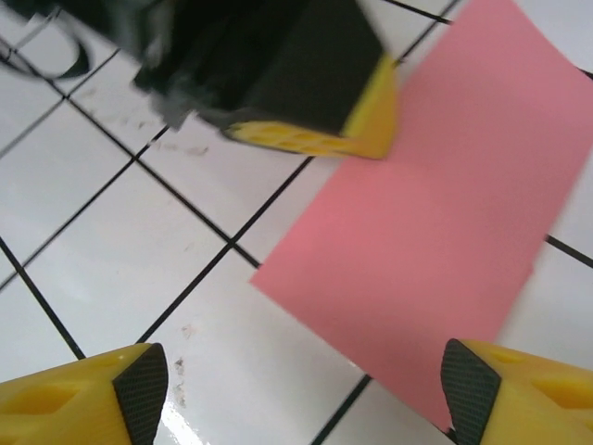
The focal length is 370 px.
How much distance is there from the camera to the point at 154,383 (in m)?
0.089

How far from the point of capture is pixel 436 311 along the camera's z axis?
0.537 feet

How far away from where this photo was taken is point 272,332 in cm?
18.3

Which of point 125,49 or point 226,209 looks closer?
point 125,49

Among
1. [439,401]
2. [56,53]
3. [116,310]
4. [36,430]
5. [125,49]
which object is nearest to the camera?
[36,430]

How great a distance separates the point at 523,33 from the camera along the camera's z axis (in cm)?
19.4

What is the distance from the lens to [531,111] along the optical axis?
0.616 ft

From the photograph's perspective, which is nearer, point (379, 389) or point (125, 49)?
point (125, 49)

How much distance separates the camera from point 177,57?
0.110 meters

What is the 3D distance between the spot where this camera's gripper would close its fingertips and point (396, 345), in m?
0.082

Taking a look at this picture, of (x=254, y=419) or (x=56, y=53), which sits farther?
(x=56, y=53)

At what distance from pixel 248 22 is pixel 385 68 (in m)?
0.049

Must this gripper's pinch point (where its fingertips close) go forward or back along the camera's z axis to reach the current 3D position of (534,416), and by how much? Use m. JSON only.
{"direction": "back", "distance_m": 0.034}

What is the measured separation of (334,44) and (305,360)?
13.6 centimetres

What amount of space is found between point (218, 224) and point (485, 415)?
0.550ft

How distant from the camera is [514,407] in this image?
64 millimetres

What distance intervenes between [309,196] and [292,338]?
0.079 m

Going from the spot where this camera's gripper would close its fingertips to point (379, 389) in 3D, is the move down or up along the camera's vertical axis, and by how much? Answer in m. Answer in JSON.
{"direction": "down", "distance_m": 0.039}

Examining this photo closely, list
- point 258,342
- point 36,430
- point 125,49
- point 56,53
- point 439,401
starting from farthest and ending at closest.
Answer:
point 56,53 → point 258,342 → point 439,401 → point 125,49 → point 36,430

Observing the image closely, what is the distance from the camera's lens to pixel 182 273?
0.206 meters

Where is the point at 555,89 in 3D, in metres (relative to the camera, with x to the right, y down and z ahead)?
(0.138, -0.073, 0.193)

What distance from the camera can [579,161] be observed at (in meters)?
0.184

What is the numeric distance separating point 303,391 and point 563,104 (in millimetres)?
199

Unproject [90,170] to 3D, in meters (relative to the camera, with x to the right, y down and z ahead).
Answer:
(-0.142, -0.039, 0.251)

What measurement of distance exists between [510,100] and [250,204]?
149mm

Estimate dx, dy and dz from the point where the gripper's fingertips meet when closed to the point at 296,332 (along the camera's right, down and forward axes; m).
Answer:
(-0.002, 0.018, 0.088)

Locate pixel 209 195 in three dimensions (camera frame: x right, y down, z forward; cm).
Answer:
(-5.3, -1.9, 22.3)
